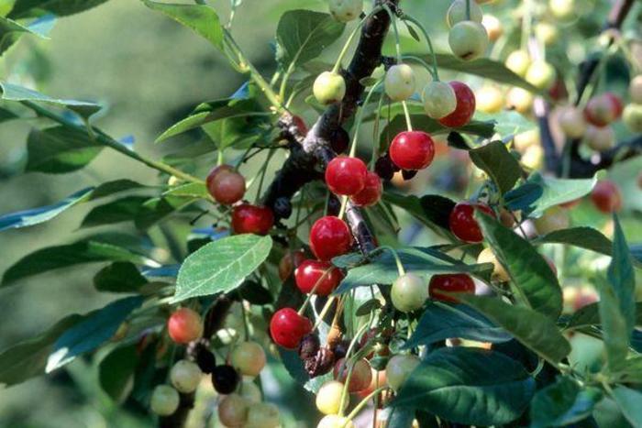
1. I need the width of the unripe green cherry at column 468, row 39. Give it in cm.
1.5
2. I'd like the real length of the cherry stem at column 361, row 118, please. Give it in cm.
3.0
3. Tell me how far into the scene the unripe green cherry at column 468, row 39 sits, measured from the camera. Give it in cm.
65.9
